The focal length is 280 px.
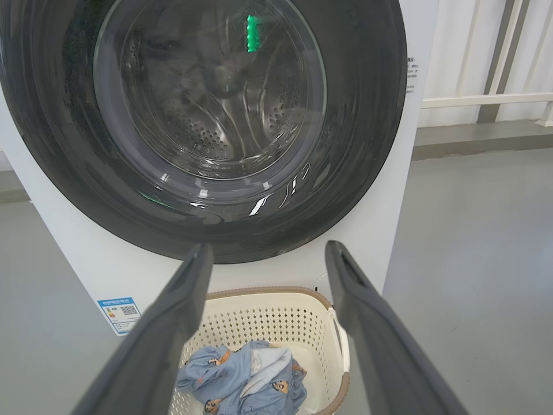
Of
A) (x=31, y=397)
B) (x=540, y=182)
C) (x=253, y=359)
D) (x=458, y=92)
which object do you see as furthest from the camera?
(x=458, y=92)

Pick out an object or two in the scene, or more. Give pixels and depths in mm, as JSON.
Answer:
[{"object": "door", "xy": [370, 144], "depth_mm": 379}, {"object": "basket", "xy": [266, 322], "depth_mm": 556}]

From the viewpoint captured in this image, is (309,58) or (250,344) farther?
(250,344)

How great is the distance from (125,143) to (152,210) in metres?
0.10

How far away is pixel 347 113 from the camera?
369 mm

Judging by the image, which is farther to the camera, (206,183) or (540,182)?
(540,182)

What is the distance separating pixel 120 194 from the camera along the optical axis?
39.7cm

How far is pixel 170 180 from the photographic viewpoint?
17.32 inches

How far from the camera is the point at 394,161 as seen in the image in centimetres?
44.4

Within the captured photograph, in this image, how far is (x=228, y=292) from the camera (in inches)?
20.96

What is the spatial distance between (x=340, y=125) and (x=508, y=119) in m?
1.63

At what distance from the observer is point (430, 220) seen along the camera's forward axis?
0.89 m

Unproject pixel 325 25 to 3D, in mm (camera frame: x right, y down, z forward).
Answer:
(56, -207, 316)

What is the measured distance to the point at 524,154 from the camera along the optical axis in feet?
4.11

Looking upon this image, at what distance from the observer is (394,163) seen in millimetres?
447

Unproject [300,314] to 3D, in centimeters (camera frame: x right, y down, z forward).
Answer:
(4.6, 20.1, 53.8)

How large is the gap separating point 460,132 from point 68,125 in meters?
1.59

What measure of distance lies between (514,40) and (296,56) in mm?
1467
